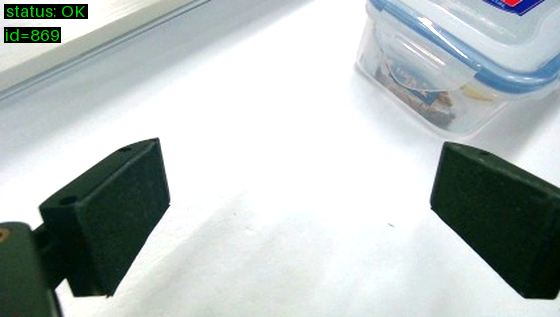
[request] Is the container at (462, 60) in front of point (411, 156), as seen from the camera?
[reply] Yes.
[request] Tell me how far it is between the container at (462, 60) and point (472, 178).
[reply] About 6.7cm.
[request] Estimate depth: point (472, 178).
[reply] About 7.8cm.
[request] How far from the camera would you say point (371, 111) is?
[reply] About 16.4cm.
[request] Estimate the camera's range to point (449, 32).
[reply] About 12.3cm.
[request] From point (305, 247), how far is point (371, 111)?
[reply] About 8.7cm.
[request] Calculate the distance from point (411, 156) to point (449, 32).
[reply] About 6.0cm.
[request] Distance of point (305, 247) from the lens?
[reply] About 12.3cm.
